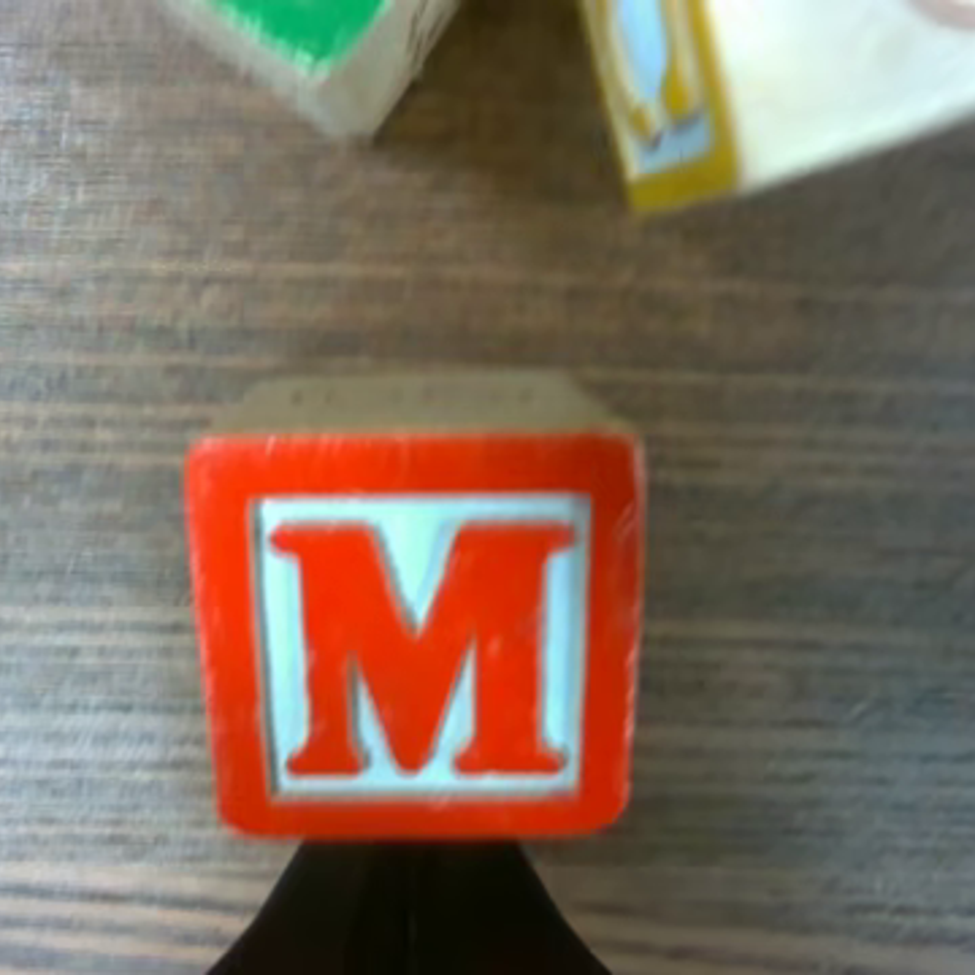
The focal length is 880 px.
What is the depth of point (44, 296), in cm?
8.3
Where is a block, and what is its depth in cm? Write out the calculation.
Pixel: (421, 502)
Endpoints: (196, 605), (640, 605)
Span in pixels = 640 - 196 = 444 px
Actual span ≈ 3.1 cm
Distance from the camera = focal length × actual span / span in pixels = 880 × 3.1 / 444 = 6.1 cm
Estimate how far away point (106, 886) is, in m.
0.100
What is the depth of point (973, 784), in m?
0.096
